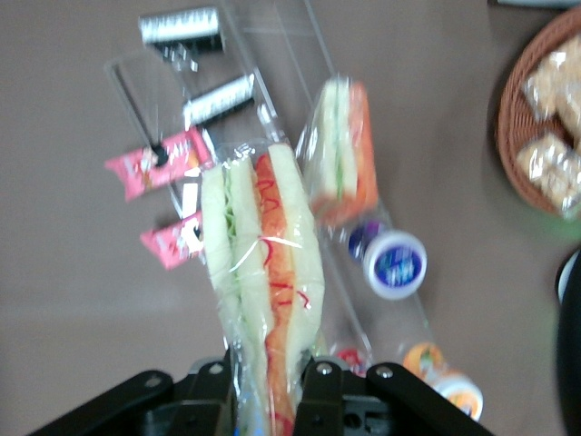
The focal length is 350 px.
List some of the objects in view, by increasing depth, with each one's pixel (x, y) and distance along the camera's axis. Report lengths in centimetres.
pink candy packet: [138, 170]; 43.1 cm
pink candy packet: [173, 245]; 45.5 cm
clear plastic container: [278, 44]; 48.0 cm
brown wicker basket: [516, 126]; 52.0 cm

